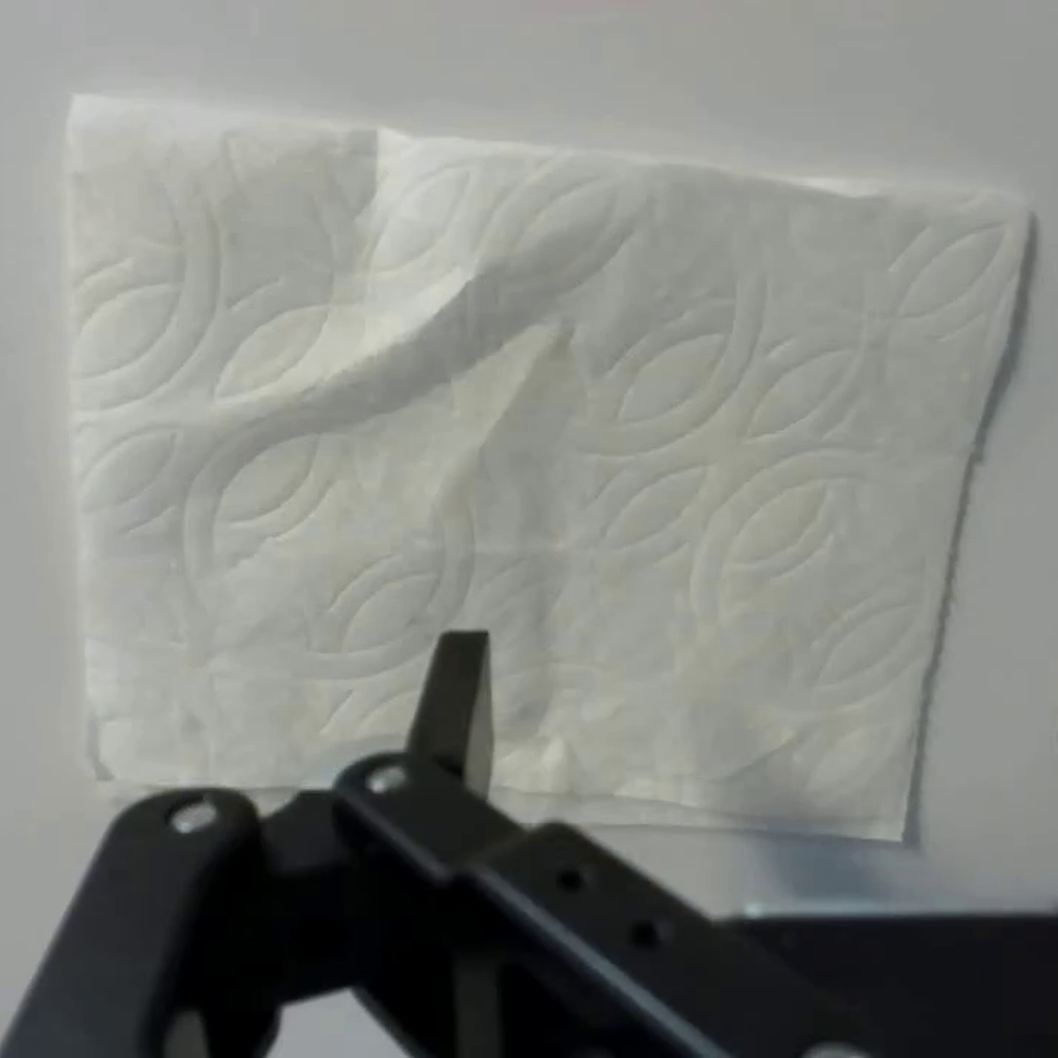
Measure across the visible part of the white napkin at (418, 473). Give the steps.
True size ≈ 17.9 cm
Edges: (76, 437), (952, 531)
Apparent size = √((952 − 76)² + (531 − 437)²) = 881 px
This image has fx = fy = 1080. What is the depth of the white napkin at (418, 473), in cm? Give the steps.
Depth = focal length × true size ÷ apparent size = 1080 × 17.9 ÷ 881 = 21.9 cm
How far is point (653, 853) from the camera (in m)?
0.252
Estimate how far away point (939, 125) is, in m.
0.206
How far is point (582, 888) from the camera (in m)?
0.090
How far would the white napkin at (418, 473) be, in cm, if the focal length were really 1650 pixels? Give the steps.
Depth = focal length × true size ÷ apparent size = 1650 × 17.9 ÷ 881 = 33.5 cm
